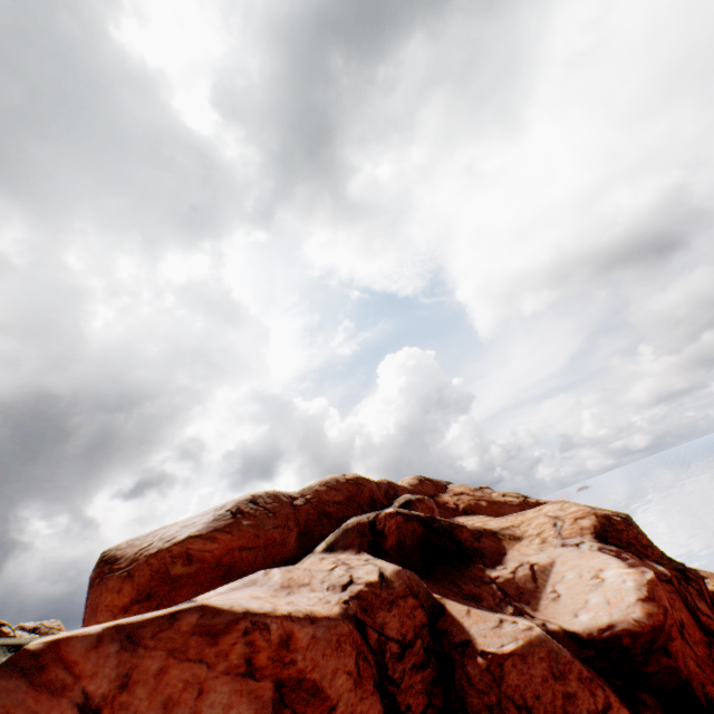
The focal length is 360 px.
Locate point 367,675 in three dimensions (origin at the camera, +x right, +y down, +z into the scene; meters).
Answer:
(0.37, 11.08, 12.42)

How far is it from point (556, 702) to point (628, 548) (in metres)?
12.0

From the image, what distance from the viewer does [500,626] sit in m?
14.1

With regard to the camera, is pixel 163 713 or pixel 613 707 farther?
pixel 613 707

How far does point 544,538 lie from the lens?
73.0 feet

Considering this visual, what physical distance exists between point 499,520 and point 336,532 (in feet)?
45.8

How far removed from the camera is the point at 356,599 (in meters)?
14.8

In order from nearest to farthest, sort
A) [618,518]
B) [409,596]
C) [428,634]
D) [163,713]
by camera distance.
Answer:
[163,713] → [428,634] → [409,596] → [618,518]

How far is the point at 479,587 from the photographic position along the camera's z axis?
58.7 ft

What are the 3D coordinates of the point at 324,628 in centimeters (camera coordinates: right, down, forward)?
(-114, 941, 1237)

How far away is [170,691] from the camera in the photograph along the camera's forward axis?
9.70 metres

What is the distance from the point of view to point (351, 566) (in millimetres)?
17516

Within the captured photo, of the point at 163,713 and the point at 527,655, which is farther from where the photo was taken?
the point at 527,655

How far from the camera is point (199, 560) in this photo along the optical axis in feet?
65.5

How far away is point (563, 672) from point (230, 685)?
11218 mm

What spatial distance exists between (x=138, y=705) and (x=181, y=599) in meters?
12.0

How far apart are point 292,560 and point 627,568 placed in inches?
686

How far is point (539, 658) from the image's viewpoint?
502 inches

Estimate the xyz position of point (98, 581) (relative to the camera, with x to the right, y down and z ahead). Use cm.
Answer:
(-1493, 1300, 2064)

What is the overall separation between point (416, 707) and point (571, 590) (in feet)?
30.3

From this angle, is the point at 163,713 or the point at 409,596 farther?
the point at 409,596

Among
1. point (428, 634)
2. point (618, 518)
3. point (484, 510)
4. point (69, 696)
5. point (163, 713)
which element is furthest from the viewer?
point (484, 510)

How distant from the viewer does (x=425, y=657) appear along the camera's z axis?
45.2ft
